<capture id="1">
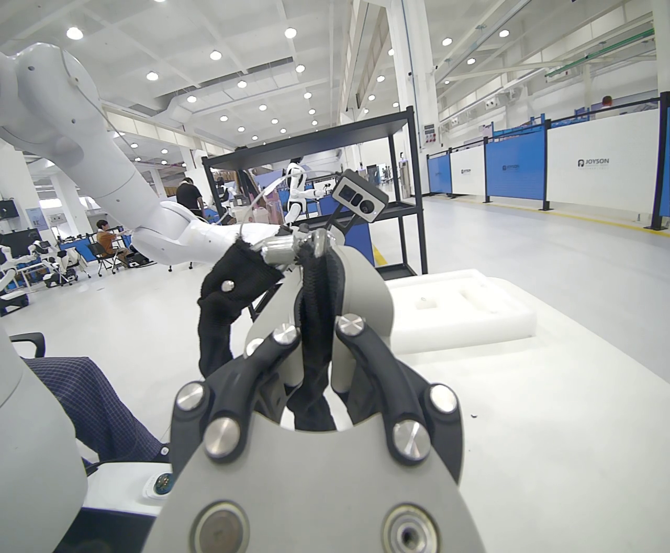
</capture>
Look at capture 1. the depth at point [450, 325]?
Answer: 1.3 feet
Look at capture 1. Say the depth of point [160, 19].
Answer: 10.0 feet
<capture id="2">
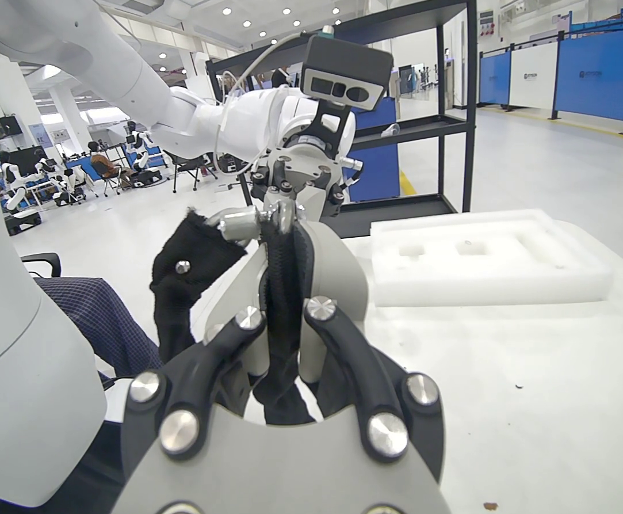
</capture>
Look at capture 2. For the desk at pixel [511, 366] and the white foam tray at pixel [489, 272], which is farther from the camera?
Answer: the white foam tray
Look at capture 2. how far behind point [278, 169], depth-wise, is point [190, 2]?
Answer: 14.5 feet
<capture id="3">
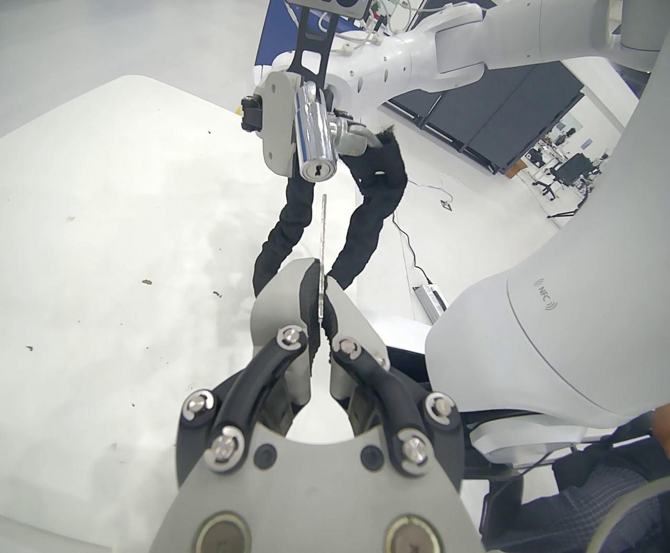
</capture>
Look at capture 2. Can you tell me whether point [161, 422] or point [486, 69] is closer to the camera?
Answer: point [161, 422]
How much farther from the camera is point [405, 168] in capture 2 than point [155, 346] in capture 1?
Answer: 3.3 feet
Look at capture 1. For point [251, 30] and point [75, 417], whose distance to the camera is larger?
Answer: point [251, 30]
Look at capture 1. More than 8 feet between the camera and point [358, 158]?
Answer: yes
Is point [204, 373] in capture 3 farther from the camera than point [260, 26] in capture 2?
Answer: no
